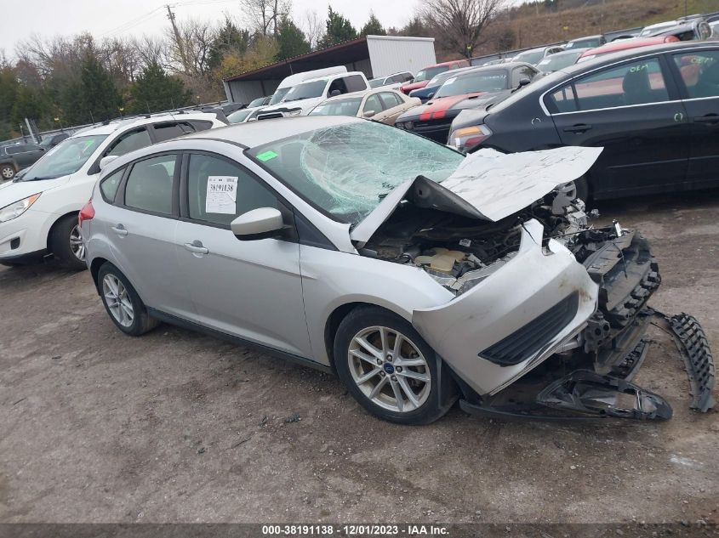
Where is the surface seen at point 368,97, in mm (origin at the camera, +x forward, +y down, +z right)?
(12398, -3675, 200)

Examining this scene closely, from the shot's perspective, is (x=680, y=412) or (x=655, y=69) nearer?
(x=680, y=412)

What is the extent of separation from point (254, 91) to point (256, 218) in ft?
132

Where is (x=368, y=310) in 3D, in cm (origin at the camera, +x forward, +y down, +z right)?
(306, 22, 5)

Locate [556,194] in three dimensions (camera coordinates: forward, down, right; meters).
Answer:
(3.64, -0.47, 1.24)

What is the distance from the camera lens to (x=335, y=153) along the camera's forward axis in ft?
13.0

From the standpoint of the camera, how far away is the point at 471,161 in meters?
4.21

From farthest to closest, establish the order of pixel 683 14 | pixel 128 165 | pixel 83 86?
pixel 683 14 → pixel 83 86 → pixel 128 165

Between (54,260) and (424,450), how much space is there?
7.81 metres

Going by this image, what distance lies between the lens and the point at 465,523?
2.50 metres

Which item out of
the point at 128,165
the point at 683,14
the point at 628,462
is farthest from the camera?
the point at 683,14

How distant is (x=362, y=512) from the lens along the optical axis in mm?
2684

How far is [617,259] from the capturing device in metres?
3.20

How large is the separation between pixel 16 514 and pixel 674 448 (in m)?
3.41

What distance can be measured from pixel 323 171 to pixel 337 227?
626 mm

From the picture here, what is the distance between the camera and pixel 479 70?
11.6 metres

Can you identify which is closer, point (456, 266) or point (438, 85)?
point (456, 266)

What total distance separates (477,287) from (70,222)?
6.68 metres

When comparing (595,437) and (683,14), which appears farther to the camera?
(683,14)

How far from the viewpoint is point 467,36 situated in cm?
4494

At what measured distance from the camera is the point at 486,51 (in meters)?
49.0

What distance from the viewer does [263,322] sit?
12.2 ft

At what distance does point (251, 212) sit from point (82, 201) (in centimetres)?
533
